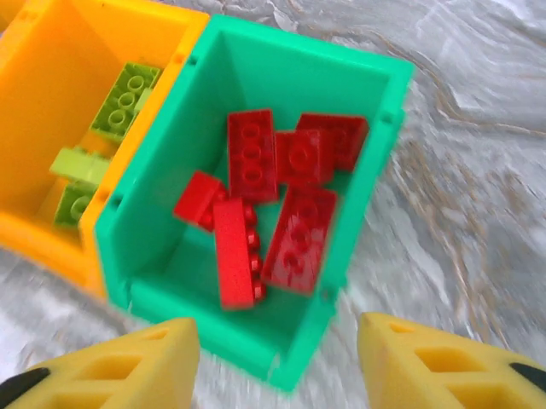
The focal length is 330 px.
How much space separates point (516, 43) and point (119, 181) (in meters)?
0.297

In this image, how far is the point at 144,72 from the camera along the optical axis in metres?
0.258

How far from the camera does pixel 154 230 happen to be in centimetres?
20.2

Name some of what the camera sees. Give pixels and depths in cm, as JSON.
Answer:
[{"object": "green bin", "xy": [282, 68], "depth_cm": 19.5}]

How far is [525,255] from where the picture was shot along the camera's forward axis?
0.208 m

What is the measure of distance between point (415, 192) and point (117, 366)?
0.210m

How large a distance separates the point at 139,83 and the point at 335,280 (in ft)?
0.711

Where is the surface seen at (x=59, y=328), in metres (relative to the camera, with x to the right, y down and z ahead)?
(-0.153, 0.088, 0.235)

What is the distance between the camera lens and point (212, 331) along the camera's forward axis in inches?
6.93

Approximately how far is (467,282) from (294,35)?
0.598ft

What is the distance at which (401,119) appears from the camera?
0.164m

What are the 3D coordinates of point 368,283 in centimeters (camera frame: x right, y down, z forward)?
(6.1, 5.1, 21.6)

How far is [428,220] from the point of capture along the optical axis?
0.222m

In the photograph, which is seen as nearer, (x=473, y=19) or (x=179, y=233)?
(x=179, y=233)

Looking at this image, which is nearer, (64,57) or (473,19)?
(64,57)

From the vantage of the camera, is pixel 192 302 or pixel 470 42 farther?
pixel 470 42

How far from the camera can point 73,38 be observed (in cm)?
23.5

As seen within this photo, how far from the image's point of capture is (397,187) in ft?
0.759
